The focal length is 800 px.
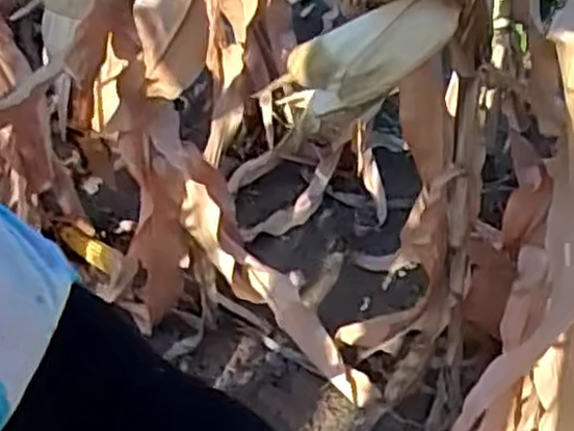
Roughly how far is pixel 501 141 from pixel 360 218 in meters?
0.395

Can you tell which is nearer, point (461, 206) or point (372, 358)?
point (461, 206)

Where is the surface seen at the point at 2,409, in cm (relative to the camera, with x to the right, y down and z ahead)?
(-8.5, 5.8, 25.9)

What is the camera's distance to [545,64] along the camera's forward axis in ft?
4.832

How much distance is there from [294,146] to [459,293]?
74.8 cm

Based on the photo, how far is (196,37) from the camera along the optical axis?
1213 millimetres

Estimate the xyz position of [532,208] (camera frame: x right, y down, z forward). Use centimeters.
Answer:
(35.5, -0.9, 113.1)

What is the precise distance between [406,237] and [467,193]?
0.733 metres

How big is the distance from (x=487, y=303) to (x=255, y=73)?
2.848 feet

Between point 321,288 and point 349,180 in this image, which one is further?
point 349,180

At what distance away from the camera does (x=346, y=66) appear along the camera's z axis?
882 millimetres

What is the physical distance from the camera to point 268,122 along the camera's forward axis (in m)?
1.904

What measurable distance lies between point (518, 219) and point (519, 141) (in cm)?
57.2

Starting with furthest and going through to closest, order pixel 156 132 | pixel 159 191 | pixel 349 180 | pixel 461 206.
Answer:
pixel 349 180
pixel 159 191
pixel 156 132
pixel 461 206

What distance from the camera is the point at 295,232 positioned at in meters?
1.860

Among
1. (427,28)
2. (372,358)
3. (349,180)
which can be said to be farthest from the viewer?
(349,180)

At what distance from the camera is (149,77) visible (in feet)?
3.559

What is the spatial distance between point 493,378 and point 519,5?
36.18 inches

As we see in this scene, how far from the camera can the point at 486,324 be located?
4.319 ft

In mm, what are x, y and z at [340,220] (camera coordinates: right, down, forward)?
(125, 12, 1870)

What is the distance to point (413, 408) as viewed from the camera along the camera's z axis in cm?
151.9

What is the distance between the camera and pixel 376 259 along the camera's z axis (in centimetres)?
177.4
